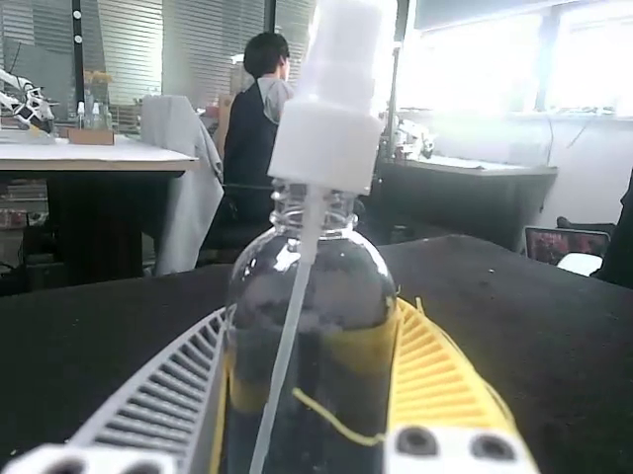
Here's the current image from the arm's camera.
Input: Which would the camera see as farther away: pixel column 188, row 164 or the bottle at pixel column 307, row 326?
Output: pixel column 188, row 164
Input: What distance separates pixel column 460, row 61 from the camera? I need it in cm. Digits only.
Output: 256.5
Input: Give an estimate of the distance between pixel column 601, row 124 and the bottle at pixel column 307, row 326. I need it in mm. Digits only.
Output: 2281
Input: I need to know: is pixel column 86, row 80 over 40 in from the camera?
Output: Yep
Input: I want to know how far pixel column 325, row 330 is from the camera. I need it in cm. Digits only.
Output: 9.6
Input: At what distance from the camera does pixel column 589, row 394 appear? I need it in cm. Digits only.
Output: 23.1
